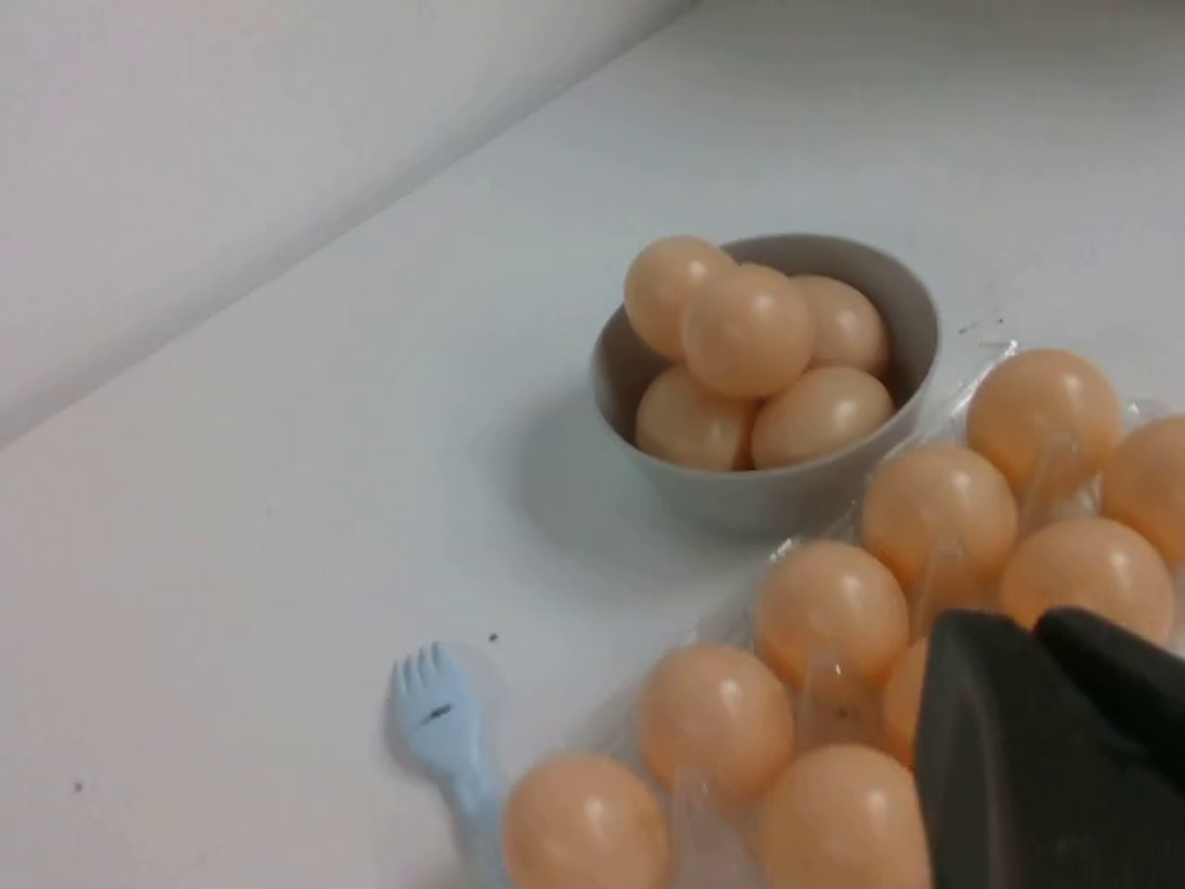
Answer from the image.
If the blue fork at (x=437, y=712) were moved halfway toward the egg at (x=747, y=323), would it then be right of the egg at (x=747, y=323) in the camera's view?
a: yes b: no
b

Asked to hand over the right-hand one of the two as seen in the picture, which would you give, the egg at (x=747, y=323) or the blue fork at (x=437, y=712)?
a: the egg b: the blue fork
a

